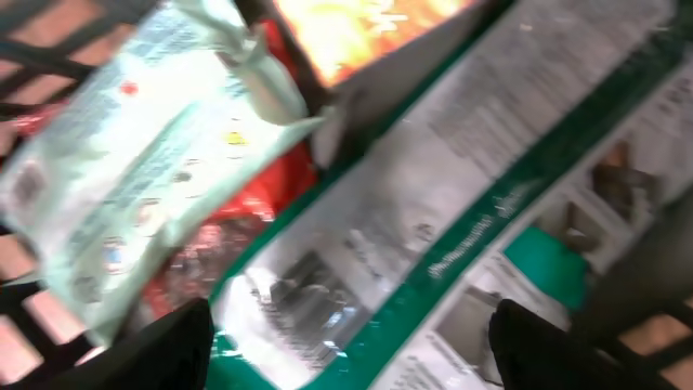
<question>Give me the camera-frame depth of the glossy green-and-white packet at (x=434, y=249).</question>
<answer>15.3 centimeters, roughly.</answer>
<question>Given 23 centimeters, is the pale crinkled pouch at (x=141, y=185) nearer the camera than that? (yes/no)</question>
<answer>yes</answer>
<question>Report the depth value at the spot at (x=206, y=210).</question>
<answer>It's about 12.2 centimeters away.</answer>
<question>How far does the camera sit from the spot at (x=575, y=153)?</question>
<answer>Depth: 15.6 centimeters.</answer>
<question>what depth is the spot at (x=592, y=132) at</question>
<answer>Approximately 15.5 centimeters.</answer>
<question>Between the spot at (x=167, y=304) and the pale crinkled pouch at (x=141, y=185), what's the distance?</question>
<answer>Roughly 6.6 centimeters.</answer>
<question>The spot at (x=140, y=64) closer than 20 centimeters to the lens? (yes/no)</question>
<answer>yes</answer>
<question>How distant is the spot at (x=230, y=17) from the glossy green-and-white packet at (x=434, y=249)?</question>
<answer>Just about 12.3 centimeters.</answer>
